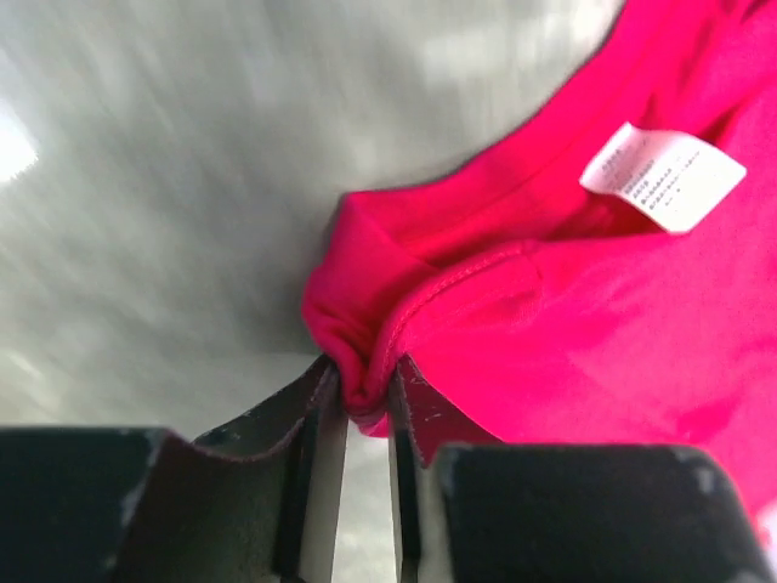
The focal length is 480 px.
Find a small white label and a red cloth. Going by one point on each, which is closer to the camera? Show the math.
Small white label: pixel (675, 176), depth ≈ 14.5 cm
Red cloth: pixel (567, 322), depth ≈ 17.1 cm
Compare the depths: 14.5 < 17.1
Answer: small white label
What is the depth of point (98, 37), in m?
0.089
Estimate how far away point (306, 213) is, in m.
0.126
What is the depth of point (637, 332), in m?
0.192
